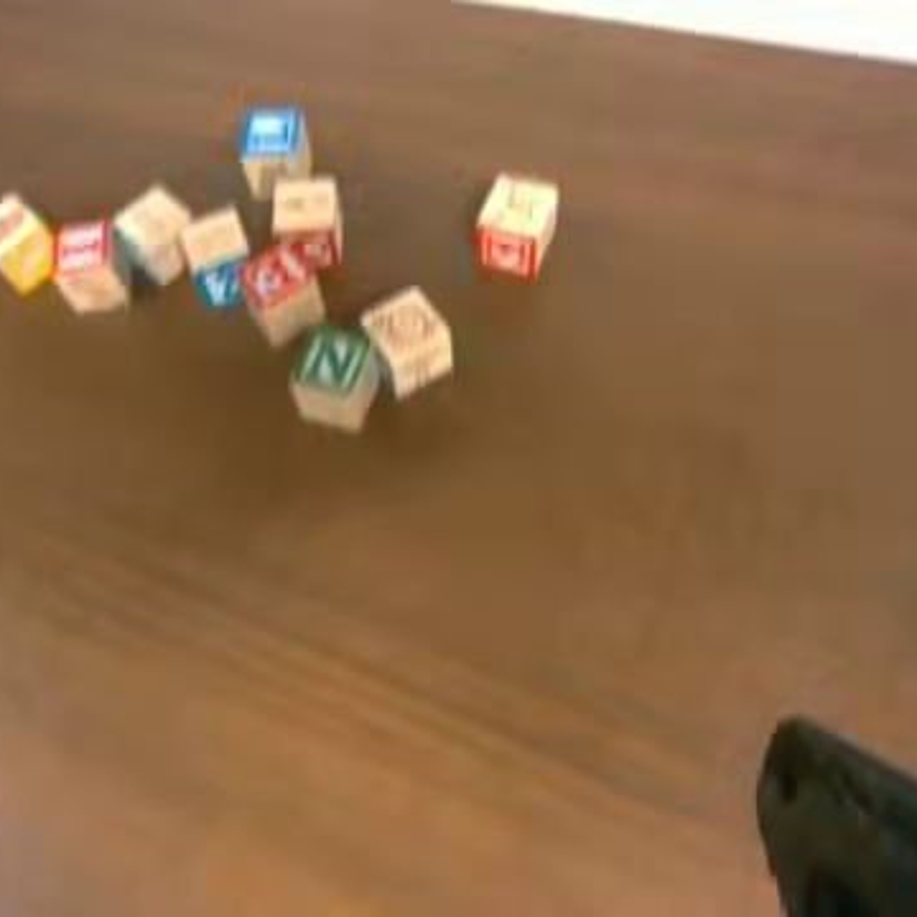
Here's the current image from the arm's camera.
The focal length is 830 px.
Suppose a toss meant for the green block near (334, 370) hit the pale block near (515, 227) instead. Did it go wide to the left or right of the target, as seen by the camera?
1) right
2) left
1
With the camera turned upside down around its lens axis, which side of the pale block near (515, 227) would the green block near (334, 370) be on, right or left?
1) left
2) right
2
